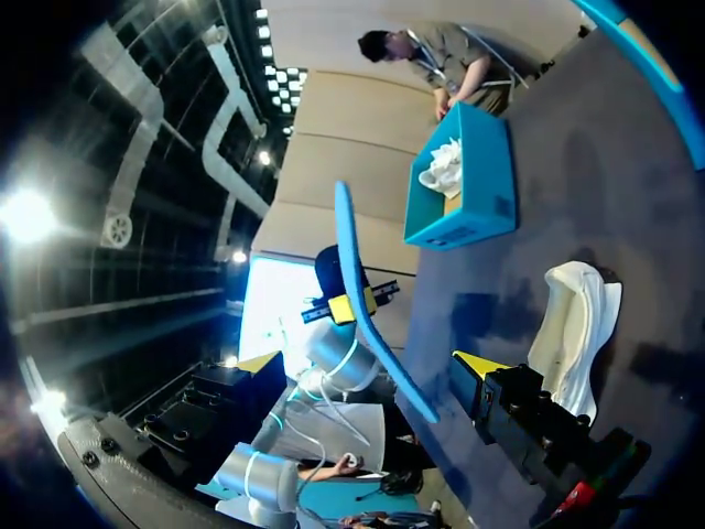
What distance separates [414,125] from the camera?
2190 mm

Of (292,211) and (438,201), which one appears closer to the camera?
(438,201)

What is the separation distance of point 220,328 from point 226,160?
14.322 ft

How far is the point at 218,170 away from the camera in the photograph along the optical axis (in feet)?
13.489

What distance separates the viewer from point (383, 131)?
2.215 meters

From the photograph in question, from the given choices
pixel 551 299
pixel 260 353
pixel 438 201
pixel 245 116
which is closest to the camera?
pixel 551 299

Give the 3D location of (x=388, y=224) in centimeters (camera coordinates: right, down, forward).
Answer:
(20.7, -48.1, 236.4)

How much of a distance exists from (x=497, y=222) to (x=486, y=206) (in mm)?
40

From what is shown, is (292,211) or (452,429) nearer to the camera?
(452,429)

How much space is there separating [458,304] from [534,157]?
42.6 centimetres

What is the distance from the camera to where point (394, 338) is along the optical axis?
227.0cm

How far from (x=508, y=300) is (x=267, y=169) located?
6291mm

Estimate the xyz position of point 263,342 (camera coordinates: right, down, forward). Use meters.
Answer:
(-0.866, 0.592, 1.728)

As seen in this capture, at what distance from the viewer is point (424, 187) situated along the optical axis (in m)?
0.764

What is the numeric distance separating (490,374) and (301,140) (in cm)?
268.7

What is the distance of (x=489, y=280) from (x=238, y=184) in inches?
238.93

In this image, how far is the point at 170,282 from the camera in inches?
141.42

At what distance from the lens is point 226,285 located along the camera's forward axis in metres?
5.394

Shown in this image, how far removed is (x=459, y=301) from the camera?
599 mm

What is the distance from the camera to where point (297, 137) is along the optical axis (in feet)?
7.138

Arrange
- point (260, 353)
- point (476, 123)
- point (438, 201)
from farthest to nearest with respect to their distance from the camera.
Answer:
point (260, 353), point (438, 201), point (476, 123)

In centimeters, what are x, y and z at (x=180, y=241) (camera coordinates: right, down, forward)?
(-395.7, -60.9, 368.1)
